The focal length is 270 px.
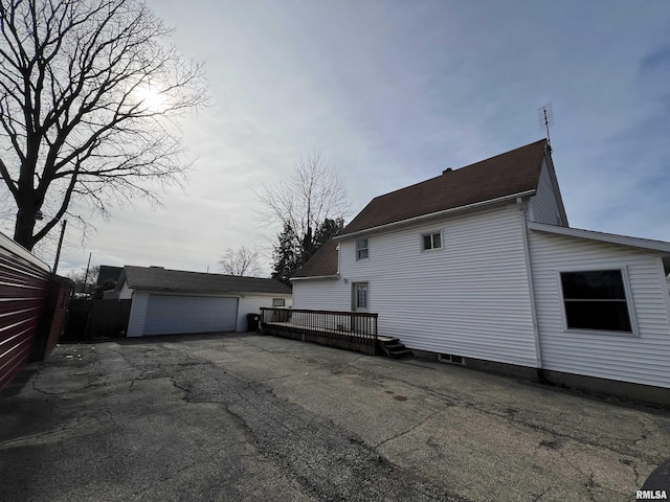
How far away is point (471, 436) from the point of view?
386cm

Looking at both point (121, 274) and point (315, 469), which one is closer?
point (315, 469)

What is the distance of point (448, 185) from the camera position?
434 inches

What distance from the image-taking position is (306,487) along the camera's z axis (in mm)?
2709

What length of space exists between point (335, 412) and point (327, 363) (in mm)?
3670

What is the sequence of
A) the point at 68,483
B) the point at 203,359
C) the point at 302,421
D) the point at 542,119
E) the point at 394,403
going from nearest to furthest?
the point at 68,483 → the point at 302,421 → the point at 394,403 → the point at 203,359 → the point at 542,119

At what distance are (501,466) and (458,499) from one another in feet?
3.10

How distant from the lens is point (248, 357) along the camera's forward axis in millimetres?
8938

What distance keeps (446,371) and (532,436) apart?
3738 millimetres

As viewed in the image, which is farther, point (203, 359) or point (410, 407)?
point (203, 359)

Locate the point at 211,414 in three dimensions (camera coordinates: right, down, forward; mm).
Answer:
(-2013, 2681, 4438)

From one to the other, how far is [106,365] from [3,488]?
6177mm

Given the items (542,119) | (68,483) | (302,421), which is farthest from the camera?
(542,119)

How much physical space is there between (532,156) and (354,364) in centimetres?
928

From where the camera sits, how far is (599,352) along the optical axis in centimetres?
620

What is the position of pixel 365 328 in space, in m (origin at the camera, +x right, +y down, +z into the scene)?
(1.20, 3.04, 10.55)

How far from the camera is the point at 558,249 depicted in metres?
6.91

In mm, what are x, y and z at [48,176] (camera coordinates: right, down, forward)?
(-10566, -2762, 10008)

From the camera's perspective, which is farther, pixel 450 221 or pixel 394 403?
pixel 450 221

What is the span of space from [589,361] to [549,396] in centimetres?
157

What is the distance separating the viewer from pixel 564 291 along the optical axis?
6.75 meters

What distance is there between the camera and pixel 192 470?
2953mm

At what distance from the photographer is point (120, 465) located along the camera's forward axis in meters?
3.03
